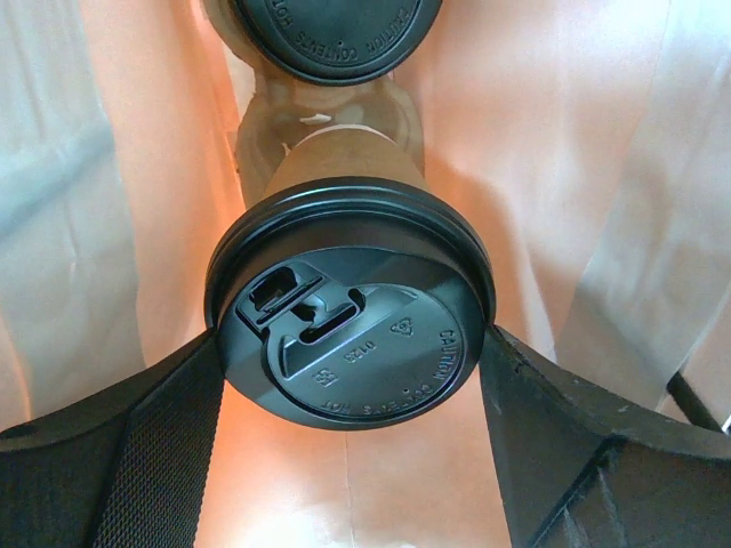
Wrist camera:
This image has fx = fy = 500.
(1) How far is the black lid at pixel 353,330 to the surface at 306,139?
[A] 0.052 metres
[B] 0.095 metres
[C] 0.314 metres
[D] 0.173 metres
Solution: B
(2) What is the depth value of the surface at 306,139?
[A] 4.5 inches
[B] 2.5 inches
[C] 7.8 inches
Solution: C
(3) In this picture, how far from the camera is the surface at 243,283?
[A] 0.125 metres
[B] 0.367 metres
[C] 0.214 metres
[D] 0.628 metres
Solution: A
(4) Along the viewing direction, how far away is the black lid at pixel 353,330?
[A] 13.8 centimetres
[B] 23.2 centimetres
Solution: A
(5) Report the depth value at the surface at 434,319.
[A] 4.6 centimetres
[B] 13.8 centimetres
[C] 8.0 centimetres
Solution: B
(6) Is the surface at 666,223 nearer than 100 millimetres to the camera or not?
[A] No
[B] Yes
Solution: A
